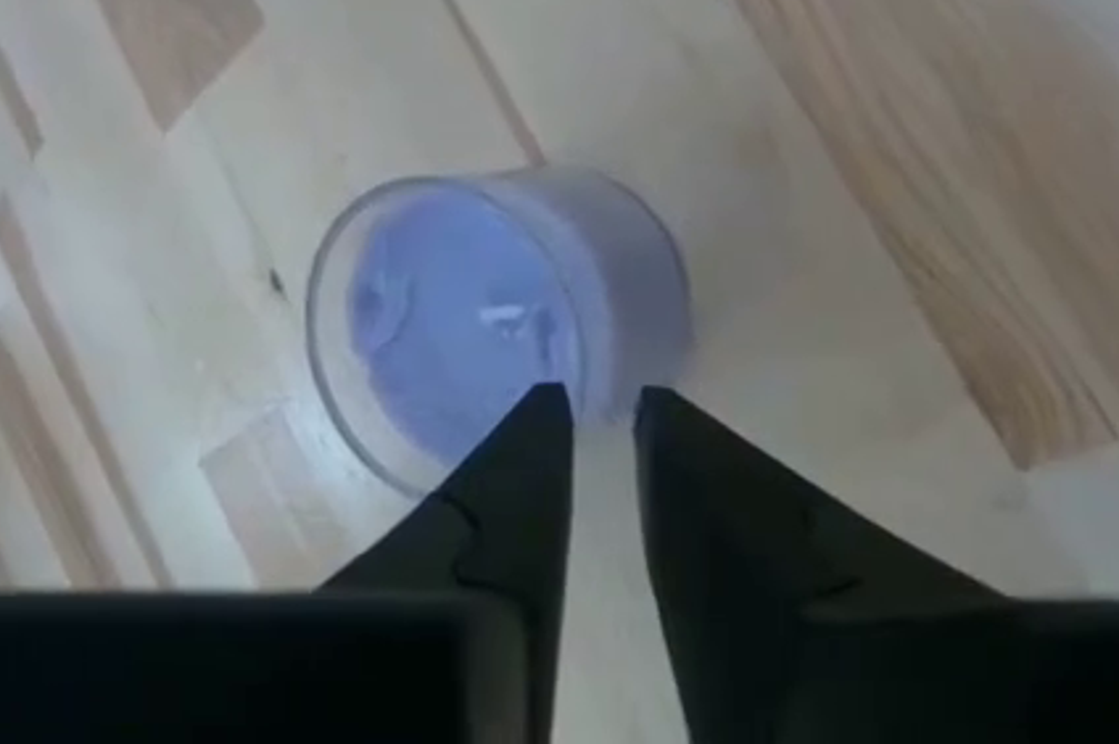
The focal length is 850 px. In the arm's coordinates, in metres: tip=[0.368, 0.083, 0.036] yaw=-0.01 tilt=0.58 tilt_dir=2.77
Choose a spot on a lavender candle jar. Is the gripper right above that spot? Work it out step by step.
Lavender candle jar: at (497, 280)
Spot straight below the gripper: (716, 346)
Gap right in the picture ≈ -0.018 m
Gap up in the picture ≈ 0.016 m
Picture right, in the arm's axes = (cos(yaw), sin(yaw)) = (cos(-0.01), sin(-0.01)) = (1.000, -0.010)
Picture up, in the arm's axes = (-sin(yaw), cos(yaw)) = (0.010, 1.000)
Move = gap right · picture right + gap up · picture up = -0.018 · (1.000, -0.010) + 0.016 · (0.010, 1.000) = (-0.018, 0.016) m
Goal = tip + move = (0.368, 0.083) + (-0.018, 0.016) = (0.350, 0.099) m
Distance to move = √((-0.018)² + 0.016²) = 0.024 m
Lined up (within 0.02 m)? 0.024 ≥ 0.02, so no
